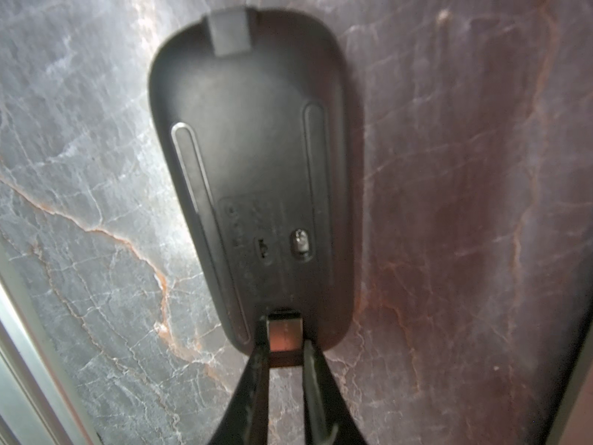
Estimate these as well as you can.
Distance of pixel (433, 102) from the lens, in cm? Roughly 8.9cm.
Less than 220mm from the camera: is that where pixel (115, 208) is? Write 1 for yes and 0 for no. 1
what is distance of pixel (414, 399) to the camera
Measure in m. The camera is 0.143m from pixel (414, 399).
